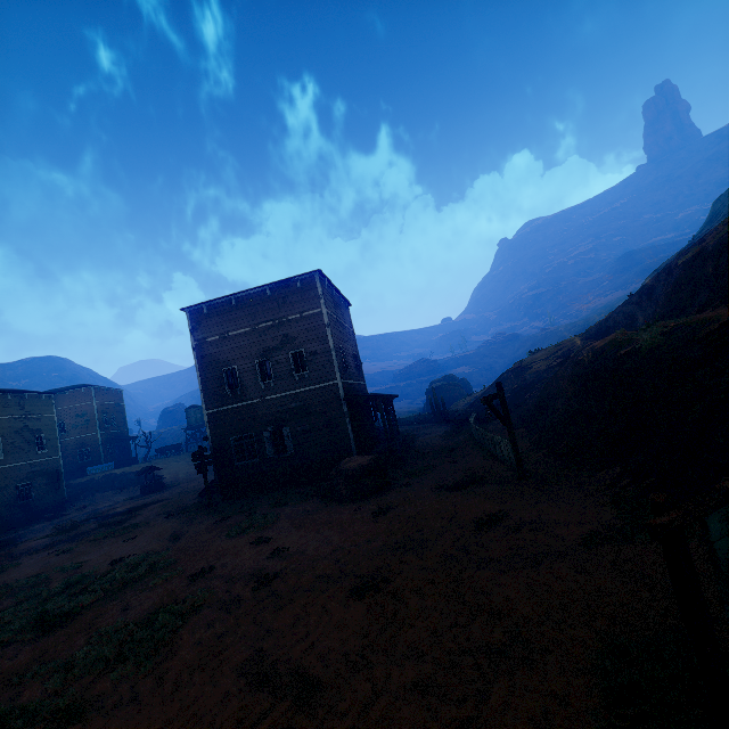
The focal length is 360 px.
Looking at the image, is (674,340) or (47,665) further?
(674,340)

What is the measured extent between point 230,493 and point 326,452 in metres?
5.95

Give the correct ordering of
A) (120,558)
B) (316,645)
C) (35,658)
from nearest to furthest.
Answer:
(316,645)
(35,658)
(120,558)

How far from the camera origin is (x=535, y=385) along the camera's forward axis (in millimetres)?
27016

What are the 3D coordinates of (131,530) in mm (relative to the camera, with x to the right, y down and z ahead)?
(-11613, 8263, 18172)

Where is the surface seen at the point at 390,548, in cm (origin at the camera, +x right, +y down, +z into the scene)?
(62, 442, 877)

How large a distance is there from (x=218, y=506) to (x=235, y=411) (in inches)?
192

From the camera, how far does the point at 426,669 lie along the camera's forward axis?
15.7ft

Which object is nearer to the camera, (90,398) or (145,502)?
(145,502)

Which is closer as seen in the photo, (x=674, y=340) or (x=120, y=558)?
(x=674, y=340)

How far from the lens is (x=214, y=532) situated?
1394cm

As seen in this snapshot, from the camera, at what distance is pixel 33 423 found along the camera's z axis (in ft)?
107

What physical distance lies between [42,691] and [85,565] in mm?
9255

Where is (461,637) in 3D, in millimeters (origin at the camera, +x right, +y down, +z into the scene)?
(1396, 3912, 5227)

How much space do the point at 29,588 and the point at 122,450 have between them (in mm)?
45176

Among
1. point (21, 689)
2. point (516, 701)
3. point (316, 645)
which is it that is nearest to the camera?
point (516, 701)

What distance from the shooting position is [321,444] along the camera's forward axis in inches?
757

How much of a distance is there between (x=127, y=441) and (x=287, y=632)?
175ft

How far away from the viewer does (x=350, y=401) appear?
20.4 meters

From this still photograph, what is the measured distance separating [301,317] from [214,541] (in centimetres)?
1146

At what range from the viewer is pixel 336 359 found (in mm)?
19484

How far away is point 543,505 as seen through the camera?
8.80 m

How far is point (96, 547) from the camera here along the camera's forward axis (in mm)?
16359
